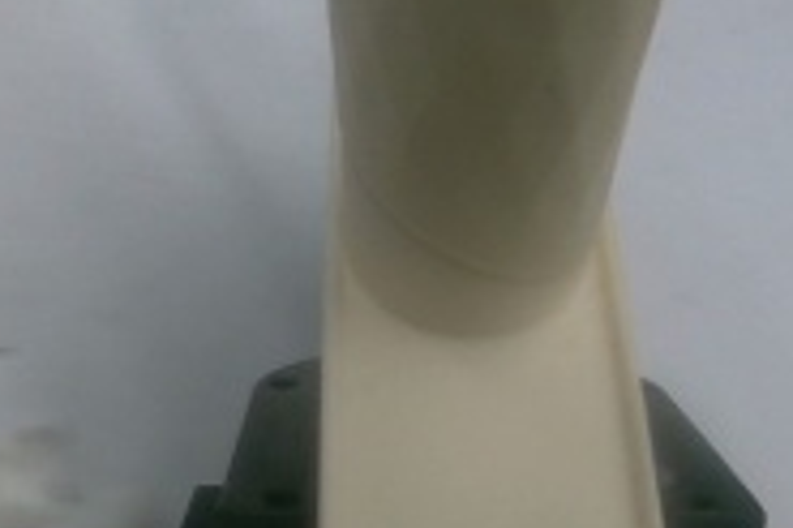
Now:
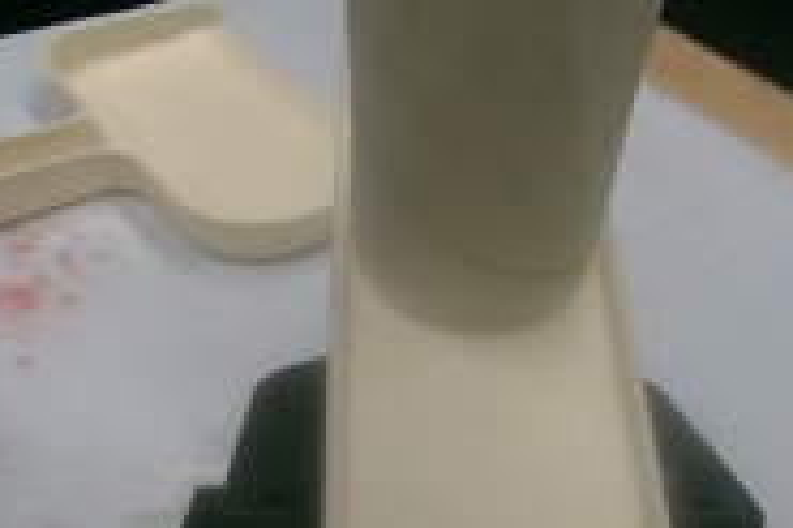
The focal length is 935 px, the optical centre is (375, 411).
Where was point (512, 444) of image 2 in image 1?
moved
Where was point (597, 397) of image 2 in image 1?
moved
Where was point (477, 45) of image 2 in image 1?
moved
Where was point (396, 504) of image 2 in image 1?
moved
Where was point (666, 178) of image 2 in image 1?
out of view
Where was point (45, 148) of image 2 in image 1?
out of view
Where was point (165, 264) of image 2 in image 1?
out of view
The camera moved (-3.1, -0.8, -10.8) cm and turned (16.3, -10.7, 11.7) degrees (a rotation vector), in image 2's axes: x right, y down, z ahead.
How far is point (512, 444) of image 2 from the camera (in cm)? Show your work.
Match in image 1: it moved, so can't triangulate
Depth by eye ≈ 8.4 cm
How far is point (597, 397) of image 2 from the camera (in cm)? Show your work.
Match in image 1: it moved, so can't triangulate
Depth by eye ≈ 8.7 cm
